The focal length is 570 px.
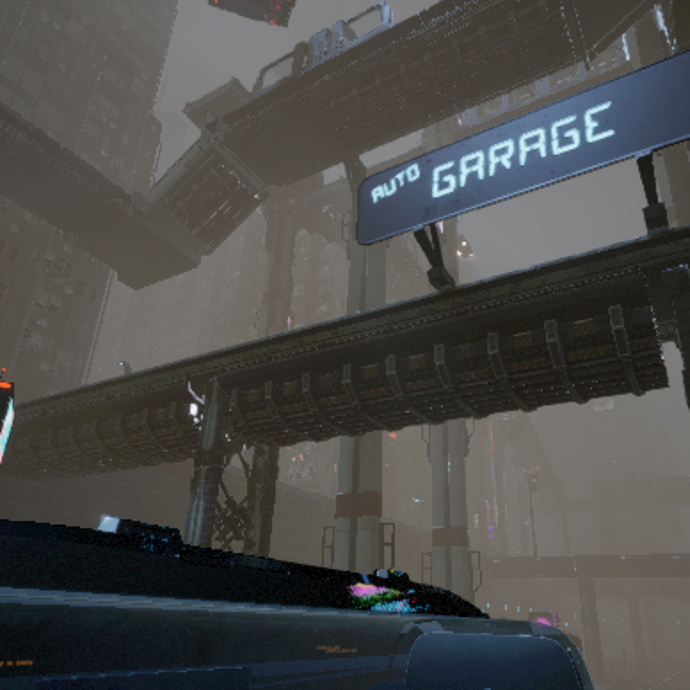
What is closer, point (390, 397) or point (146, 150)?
point (390, 397)

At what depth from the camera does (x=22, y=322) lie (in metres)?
37.1

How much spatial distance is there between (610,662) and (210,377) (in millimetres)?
79349

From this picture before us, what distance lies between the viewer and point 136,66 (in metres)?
52.8

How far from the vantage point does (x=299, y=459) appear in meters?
65.9

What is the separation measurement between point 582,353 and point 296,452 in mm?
57116

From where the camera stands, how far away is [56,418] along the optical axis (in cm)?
2176

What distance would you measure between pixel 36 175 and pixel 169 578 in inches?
1352

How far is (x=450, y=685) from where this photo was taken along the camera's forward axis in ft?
21.5

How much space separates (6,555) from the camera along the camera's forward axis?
7.05ft

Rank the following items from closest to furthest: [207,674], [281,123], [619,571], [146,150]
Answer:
[207,674]
[281,123]
[146,150]
[619,571]

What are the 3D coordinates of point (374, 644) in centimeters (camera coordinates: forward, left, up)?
(1650, -90, -896)

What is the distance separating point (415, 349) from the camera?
14479 millimetres

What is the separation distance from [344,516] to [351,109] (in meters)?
19.7

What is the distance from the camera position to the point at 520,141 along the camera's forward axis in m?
12.1

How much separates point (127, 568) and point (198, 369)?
16.2 m

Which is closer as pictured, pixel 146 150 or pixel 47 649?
pixel 47 649

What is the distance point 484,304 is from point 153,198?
87.1 feet

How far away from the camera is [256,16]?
104 ft

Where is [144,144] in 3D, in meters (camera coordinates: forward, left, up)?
(51.65, 17.44, 17.43)

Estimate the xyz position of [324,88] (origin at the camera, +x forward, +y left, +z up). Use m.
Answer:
(29.32, 0.95, 12.82)

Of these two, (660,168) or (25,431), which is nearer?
(25,431)

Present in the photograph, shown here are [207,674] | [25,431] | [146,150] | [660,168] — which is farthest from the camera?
[146,150]
